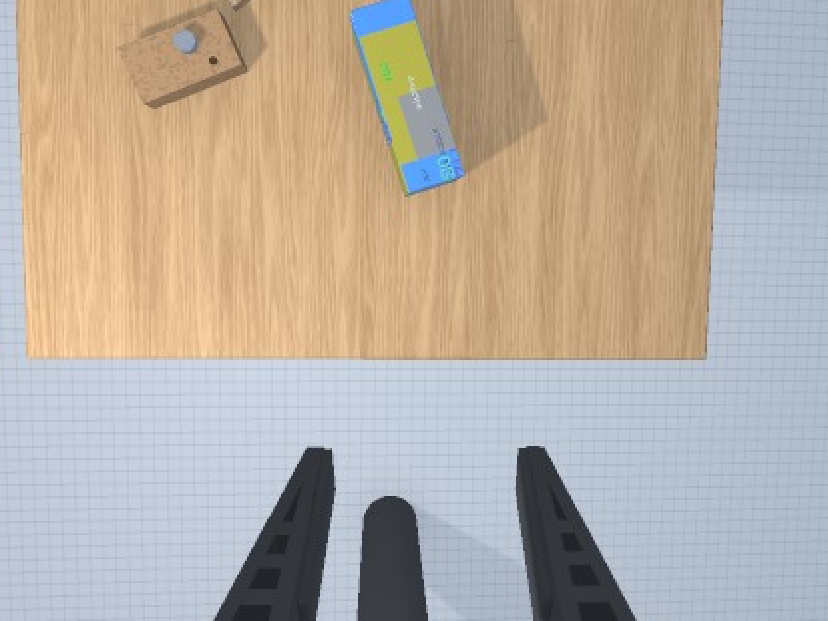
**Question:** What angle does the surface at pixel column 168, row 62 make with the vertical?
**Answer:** 90°

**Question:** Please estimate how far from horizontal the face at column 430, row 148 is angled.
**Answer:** 0°

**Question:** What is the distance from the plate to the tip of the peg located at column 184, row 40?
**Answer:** 0.9 centimetres

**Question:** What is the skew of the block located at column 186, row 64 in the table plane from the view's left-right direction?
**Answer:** 23°

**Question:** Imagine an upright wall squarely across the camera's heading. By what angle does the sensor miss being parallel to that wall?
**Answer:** 83°

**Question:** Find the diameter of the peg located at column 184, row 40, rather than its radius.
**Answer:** 1.4 centimetres

